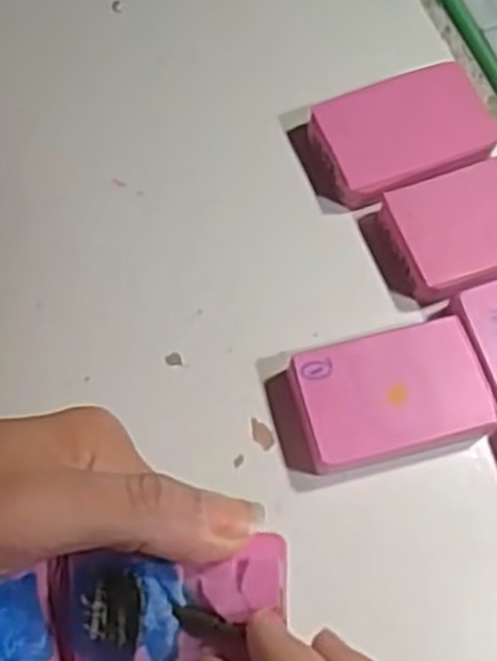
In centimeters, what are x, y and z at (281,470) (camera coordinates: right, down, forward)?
(1.1, 5.1, 32.4)

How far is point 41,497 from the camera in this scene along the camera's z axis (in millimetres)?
217

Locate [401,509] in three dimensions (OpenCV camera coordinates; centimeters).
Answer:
(5.5, 6.4, 32.3)

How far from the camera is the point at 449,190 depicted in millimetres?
346

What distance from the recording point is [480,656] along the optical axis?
1.011ft

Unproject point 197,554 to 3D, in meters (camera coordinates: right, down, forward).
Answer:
(-0.014, 0.057, 0.225)

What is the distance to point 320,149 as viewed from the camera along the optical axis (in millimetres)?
355

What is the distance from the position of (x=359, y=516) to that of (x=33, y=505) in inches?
5.59

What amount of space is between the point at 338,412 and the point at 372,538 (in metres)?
0.047

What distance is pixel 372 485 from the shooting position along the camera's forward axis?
32.4 cm

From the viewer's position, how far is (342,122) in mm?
355

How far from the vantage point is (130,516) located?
0.219m

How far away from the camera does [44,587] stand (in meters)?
0.251

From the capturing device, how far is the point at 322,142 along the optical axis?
354mm
